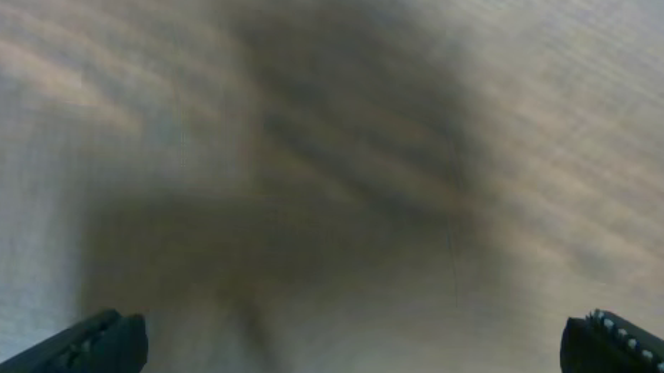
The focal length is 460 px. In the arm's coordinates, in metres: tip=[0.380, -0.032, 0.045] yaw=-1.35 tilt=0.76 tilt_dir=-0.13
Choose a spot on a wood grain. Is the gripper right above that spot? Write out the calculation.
Wood grain: pixel (359, 141)
Going straight down, the gripper lands at: (301, 322)
Gap right in the image ~ 0.018 m
Gap up in the image ~ 0.061 m
Image right, in the arm's axes = (cos(yaw), sin(yaw)) = (cos(-1.35), sin(-1.35)) = (0.219, -0.976)
Image up, in the arm's axes = (-sin(yaw), cos(yaw)) = (0.976, 0.219)
Move = gap right * image right + gap up * image up = 0.018 * (0.219, -0.976) + 0.061 * (0.976, 0.219) = (0.063, -0.004) m
Target = tip + move = (0.380, -0.032) + (0.063, -0.004) = (0.443, -0.036) m
Distance to move = sqrt(0.063**2 + (-0.004)**2) = 0.063 m
Lined up (within 0.02 m)? 0.063 >= 0.02, so no
